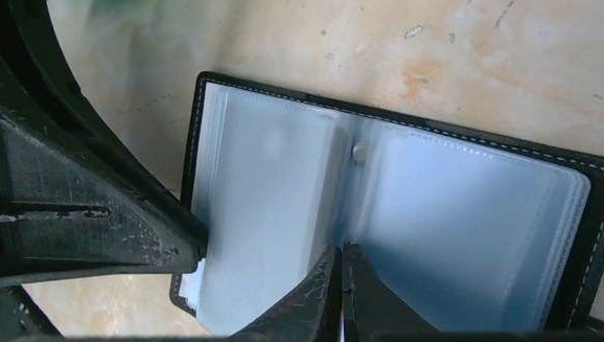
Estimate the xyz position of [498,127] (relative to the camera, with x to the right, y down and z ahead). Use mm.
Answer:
(57, -13, 125)

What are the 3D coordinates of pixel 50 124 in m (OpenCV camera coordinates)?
(-0.083, -0.015, 0.162)

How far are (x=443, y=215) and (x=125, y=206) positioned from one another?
0.11m

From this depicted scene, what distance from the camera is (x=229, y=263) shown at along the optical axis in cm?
17.9

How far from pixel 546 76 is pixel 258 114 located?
0.10m

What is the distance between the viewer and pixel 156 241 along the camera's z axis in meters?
0.17

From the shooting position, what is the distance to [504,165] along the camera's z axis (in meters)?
0.12

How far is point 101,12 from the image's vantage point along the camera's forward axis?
0.810ft

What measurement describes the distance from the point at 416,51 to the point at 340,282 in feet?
0.25

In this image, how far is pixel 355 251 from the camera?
0.431ft

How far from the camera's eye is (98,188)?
163 mm

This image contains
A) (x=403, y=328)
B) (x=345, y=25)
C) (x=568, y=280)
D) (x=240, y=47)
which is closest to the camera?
(x=403, y=328)

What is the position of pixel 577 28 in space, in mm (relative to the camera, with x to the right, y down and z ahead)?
(73, -38, 113)

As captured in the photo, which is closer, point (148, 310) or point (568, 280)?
point (568, 280)

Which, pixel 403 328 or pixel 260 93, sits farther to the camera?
pixel 260 93

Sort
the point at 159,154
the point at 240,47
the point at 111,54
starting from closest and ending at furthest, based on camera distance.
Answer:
the point at 240,47, the point at 159,154, the point at 111,54

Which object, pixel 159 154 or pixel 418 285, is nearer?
pixel 418 285

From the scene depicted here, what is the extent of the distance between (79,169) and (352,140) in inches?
3.58

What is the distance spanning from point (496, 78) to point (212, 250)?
0.12 metres

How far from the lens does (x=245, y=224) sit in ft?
0.57

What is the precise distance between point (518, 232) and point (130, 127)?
18.8 centimetres

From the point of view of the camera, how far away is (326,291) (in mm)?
100

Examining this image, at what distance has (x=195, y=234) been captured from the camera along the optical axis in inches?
6.99
